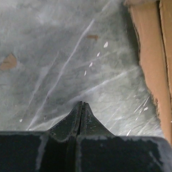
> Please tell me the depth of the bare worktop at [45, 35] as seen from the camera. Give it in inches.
Estimated at 4.1 in.
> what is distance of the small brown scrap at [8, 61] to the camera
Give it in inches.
Roughly 4.0 in from the viewpoint.
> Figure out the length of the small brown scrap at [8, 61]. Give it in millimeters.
Best guess, 13 mm.
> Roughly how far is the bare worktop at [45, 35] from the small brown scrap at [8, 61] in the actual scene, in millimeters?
I get 30 mm.
